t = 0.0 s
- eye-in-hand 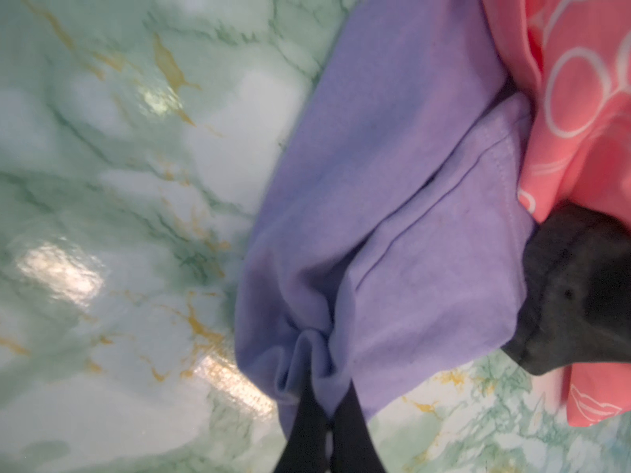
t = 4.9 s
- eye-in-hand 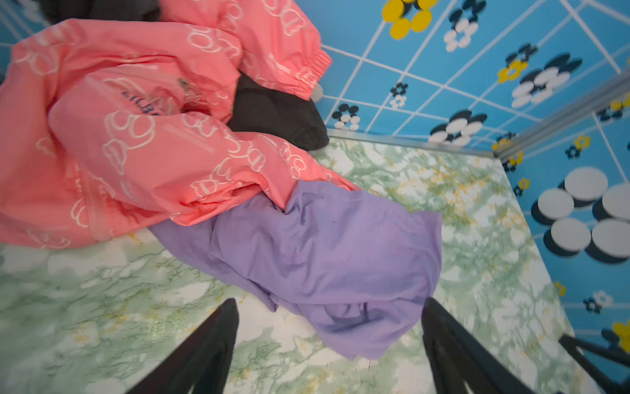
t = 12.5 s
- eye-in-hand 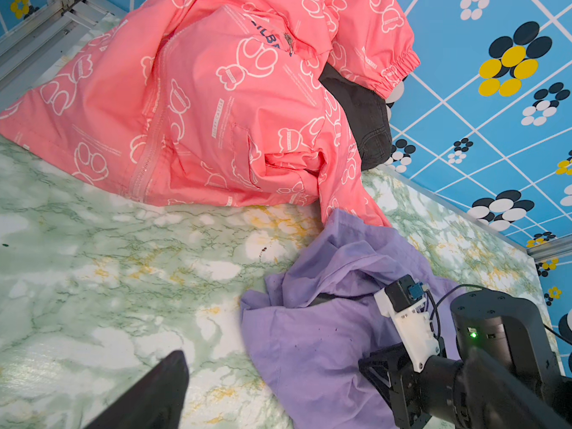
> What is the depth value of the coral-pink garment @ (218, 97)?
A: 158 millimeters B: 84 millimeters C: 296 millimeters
C: 296 millimeters
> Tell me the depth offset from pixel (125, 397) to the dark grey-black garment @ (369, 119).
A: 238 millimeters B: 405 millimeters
B: 405 millimeters
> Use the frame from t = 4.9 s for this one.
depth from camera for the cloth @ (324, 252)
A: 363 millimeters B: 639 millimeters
A: 363 millimeters
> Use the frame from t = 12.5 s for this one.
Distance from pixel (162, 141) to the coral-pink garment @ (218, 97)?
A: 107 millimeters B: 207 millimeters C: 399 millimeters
A: 107 millimeters
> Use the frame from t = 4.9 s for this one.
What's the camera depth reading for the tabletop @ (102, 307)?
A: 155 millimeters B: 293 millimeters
B: 293 millimeters
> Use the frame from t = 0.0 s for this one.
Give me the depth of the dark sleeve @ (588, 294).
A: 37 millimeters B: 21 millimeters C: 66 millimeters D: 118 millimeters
D: 118 millimeters
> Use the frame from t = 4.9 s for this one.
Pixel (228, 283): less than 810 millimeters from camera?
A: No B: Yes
B: Yes
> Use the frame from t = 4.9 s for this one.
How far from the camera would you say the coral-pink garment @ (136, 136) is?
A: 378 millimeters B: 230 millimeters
B: 230 millimeters
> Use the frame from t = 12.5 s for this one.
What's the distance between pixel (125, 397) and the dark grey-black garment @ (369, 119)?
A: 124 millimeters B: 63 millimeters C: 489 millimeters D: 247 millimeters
C: 489 millimeters
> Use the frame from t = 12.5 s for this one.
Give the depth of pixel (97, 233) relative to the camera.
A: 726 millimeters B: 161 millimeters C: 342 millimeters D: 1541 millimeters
C: 342 millimeters
